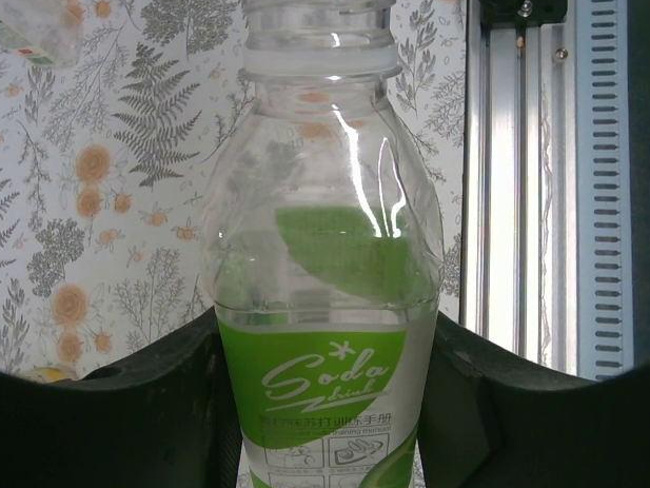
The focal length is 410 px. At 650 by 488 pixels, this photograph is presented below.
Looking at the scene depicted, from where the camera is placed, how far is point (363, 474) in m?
0.11

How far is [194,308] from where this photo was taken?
0.39 m

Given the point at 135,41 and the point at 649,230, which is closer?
the point at 649,230

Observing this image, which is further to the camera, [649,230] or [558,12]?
[558,12]

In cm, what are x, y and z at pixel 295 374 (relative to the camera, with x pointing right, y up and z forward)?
(-0.6, -2.8, 8.9)

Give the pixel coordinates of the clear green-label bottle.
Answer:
(323, 307)

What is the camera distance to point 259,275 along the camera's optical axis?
0.274 ft

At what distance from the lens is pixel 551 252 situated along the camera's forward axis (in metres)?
0.34

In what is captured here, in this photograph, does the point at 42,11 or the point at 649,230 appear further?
the point at 42,11

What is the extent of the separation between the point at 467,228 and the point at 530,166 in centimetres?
7.6

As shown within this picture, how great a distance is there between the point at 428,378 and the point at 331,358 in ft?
0.09

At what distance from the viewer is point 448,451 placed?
0.289 feet

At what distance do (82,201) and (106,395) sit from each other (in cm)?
44.1

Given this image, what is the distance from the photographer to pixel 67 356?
1.341ft

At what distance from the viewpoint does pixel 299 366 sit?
8.8 cm

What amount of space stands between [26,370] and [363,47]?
489 millimetres

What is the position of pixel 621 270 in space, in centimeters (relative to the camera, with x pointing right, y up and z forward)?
(24.0, -2.1, 33.2)

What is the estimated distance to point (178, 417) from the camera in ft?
0.24
